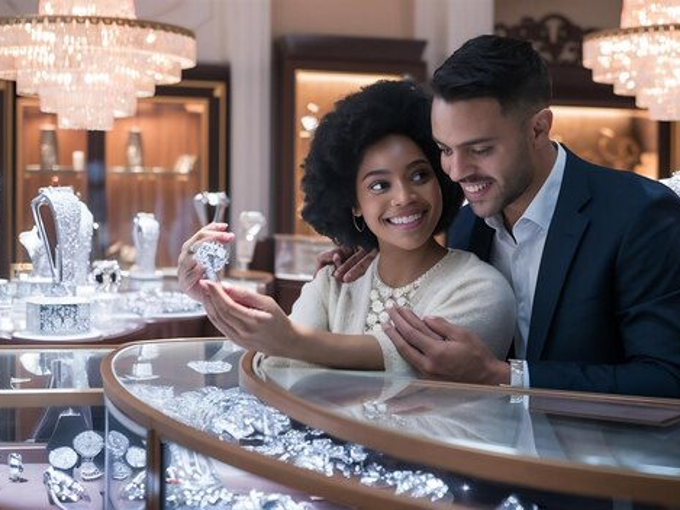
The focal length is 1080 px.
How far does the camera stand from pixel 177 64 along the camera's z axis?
5.70 m

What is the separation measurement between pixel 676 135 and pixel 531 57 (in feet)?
24.1

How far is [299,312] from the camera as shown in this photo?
2.24m

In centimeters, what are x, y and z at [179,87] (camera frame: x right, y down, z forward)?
(-117, -122, 788)

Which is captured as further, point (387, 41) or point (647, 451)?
point (387, 41)

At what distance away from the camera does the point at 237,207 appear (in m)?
8.14

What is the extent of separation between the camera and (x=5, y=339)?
3.71 m

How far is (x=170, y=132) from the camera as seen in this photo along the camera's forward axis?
801cm

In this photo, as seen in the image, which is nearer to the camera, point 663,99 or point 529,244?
point 529,244

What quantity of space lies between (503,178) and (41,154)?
632 centimetres

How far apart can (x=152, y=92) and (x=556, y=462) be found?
511 centimetres

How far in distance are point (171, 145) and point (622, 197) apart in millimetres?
6274

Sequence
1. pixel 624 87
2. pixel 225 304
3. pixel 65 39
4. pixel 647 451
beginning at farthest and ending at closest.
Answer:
pixel 624 87
pixel 65 39
pixel 225 304
pixel 647 451

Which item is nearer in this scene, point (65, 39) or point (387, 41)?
point (65, 39)

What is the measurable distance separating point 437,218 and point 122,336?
81.7 inches

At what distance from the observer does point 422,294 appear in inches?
81.5

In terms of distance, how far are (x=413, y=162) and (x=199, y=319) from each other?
2586mm

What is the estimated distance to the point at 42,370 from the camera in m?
2.24

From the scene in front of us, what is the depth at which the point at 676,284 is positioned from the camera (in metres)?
1.97

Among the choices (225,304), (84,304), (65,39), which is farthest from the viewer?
(65,39)

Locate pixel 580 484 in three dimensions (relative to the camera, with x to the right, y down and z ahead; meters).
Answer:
(0.26, 0.25, 1.15)

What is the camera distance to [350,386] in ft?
5.42

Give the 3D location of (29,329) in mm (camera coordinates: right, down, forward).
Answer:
(-1107, 267, 3871)
